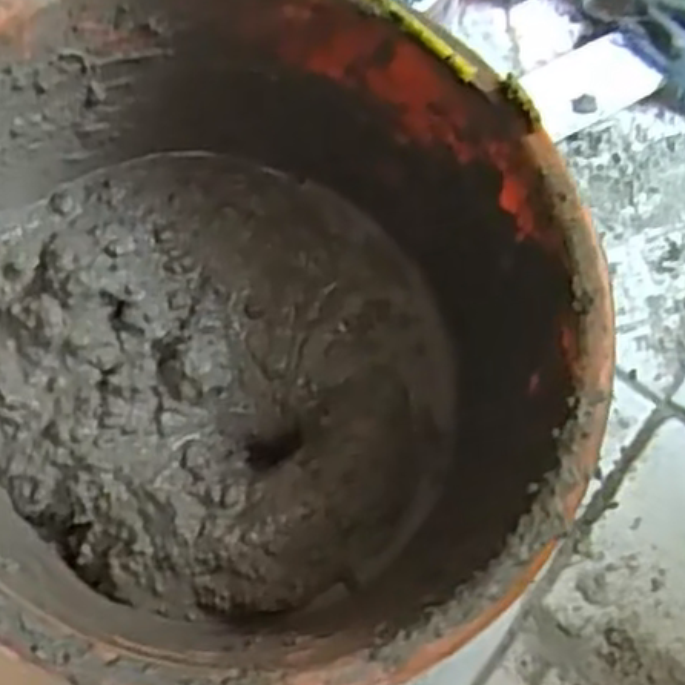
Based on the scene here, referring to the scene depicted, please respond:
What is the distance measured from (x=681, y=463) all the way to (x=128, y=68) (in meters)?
0.351

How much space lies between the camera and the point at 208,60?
0.449 metres

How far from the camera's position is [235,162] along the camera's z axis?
0.502m

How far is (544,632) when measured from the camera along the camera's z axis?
1.743ft

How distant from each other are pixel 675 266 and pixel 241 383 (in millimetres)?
278

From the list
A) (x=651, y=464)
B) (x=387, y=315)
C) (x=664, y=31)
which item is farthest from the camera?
(x=664, y=31)

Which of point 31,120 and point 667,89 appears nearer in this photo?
point 31,120

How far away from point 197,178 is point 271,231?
0.043 m

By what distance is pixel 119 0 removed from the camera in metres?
0.416

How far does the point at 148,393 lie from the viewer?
1.483 ft

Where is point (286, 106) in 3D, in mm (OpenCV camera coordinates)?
(-25, -105, 466)

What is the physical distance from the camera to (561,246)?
393 millimetres

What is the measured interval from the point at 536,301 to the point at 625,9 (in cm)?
30.9

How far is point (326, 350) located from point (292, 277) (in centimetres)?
3.8

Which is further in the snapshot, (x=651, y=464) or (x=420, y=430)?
(x=651, y=464)

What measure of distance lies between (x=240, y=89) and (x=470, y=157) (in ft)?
0.355

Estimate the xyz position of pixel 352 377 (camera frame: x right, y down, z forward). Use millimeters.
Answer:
(5, 16, 484)

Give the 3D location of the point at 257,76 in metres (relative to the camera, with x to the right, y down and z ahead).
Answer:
(-0.037, -0.115, 0.454)

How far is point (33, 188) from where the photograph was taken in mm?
466

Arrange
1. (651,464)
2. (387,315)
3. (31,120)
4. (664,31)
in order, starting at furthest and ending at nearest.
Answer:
(664,31), (651,464), (387,315), (31,120)

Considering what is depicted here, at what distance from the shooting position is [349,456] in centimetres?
46.1

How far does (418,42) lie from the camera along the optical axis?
1.346 feet

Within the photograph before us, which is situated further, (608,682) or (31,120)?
(608,682)
